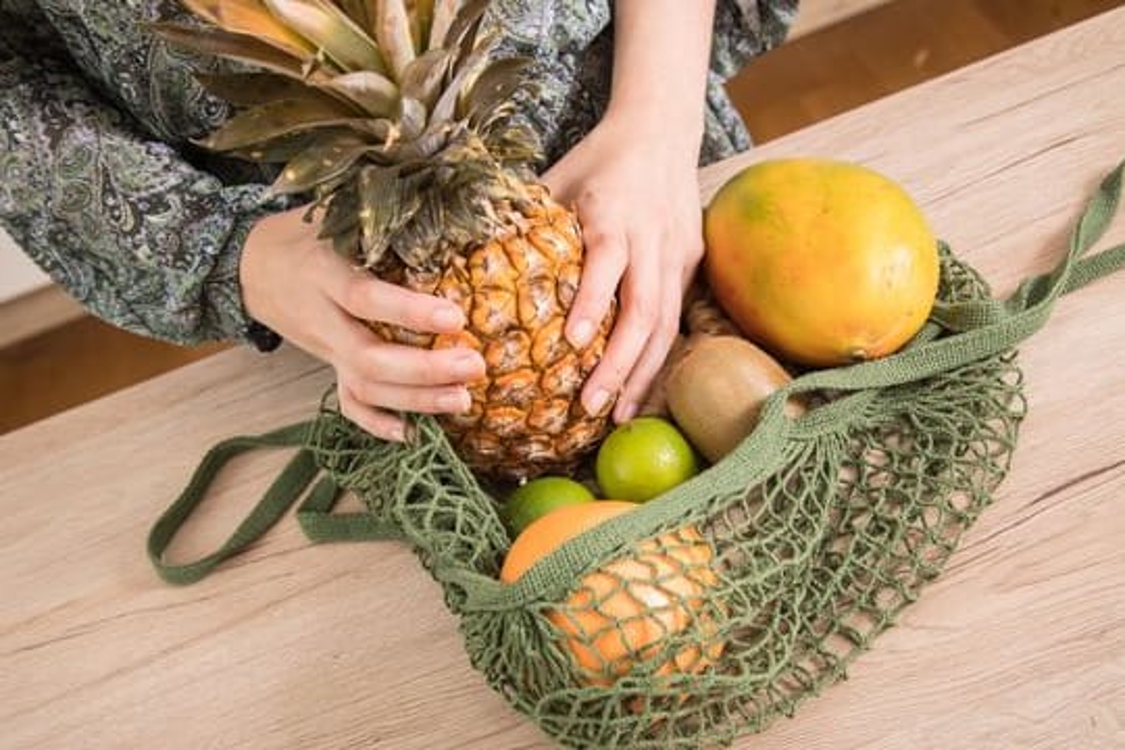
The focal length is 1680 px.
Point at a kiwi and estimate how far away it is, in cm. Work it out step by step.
Location: (721, 392)
Edges: (688, 438), (755, 346)
Span in the image = √((755 − 688)² + (438 − 346)²) = 114 px
Actual span ≈ 5.9 cm
Depth = focal length × actual span ÷ span in the image = 1680 × 5.9 ÷ 114 = 86.9 cm
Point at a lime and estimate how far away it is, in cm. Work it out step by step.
Location: (644, 459)
Edges: (596, 473), (690, 446)
Span in the image = √((690 − 596)² + (473 − 446)²) = 98 px
Actual span ≈ 5.0 cm
Depth = focal length × actual span ÷ span in the image = 1680 × 5.0 ÷ 98 = 85.7 cm
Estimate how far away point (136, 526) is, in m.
0.98
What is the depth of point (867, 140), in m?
1.06
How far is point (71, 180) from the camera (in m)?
0.98
